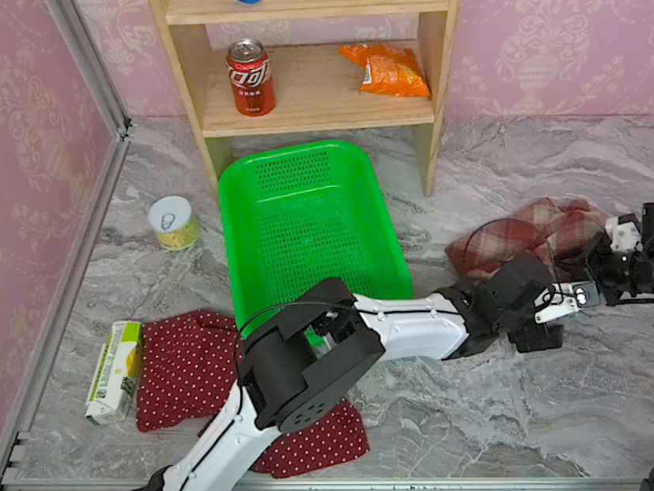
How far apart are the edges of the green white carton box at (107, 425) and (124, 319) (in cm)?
15.0
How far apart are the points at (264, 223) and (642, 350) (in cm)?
66.3
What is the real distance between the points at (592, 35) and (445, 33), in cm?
43.1
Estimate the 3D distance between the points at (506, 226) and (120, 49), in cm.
80.2
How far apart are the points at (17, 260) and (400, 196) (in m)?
0.650
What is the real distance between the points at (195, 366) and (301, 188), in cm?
38.4
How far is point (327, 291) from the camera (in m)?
0.572
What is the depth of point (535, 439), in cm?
83.4
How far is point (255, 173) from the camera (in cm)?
105.5
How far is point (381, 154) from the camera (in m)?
1.175
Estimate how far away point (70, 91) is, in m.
1.096
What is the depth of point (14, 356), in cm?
92.2
